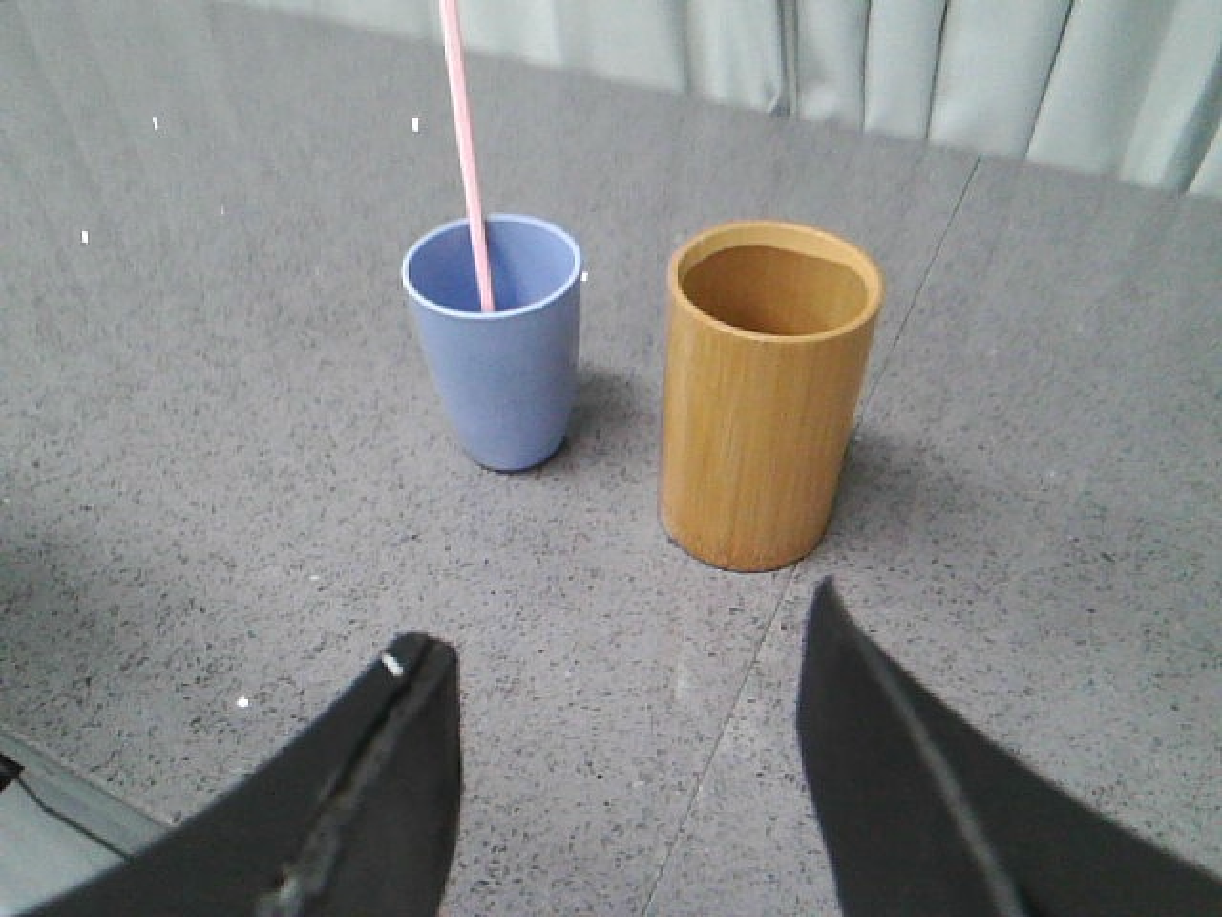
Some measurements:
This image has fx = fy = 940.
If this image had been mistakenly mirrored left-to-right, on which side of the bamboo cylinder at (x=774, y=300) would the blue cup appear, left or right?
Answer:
right
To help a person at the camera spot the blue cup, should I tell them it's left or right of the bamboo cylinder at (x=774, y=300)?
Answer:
left
